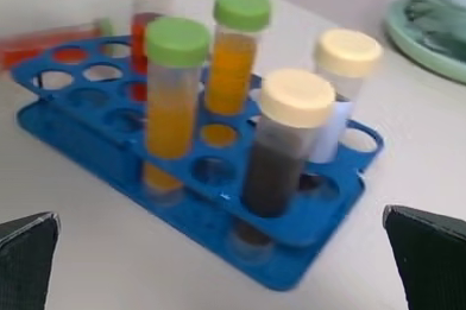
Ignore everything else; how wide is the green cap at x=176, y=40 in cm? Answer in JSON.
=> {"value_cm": 3.2}
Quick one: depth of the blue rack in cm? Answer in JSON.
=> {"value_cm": 29.9}
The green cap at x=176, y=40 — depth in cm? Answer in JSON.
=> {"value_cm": 23.3}
